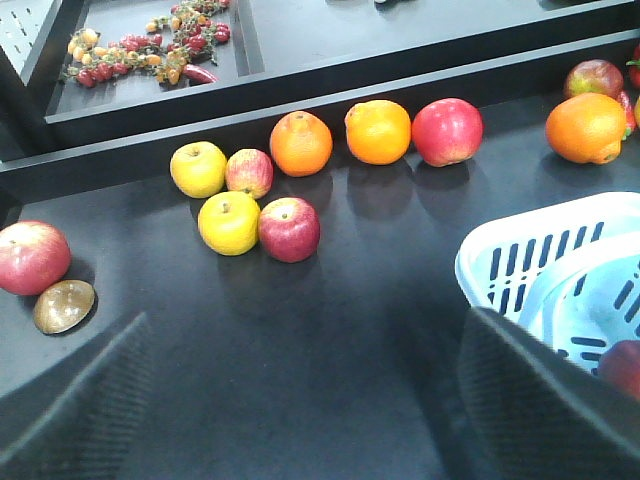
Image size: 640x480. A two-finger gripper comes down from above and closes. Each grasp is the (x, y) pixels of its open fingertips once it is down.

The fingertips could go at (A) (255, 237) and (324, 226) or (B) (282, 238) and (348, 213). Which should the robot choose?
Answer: A

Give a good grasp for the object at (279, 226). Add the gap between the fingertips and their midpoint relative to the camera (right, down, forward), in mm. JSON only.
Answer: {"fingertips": [[254, 240], [325, 224]], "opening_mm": 90, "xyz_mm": [-22, 18, 612]}

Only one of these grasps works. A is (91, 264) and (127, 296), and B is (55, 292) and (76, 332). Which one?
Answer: B

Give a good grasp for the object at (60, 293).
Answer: [[32, 332], [100, 285]]

